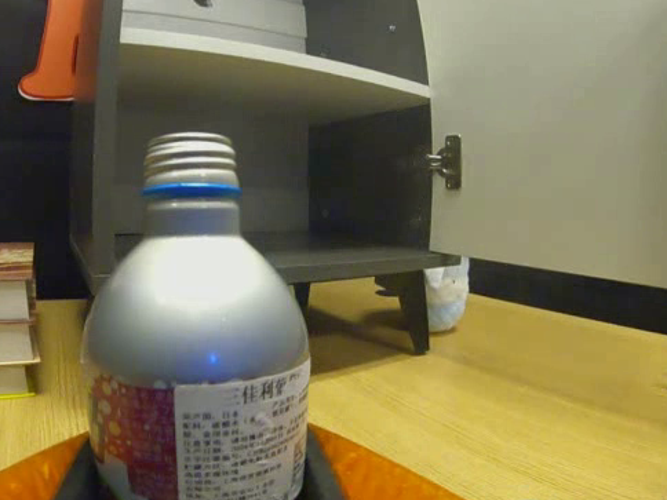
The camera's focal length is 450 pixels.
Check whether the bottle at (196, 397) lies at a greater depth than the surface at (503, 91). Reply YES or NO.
NO
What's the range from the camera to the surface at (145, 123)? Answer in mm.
approximately 514 mm
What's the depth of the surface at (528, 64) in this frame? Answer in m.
approximately 0.364 m
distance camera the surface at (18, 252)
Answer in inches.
approximately 15.3 in
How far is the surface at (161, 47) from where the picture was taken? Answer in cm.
approximately 27.8 cm
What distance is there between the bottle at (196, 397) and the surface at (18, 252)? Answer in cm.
approximately 43.3 cm
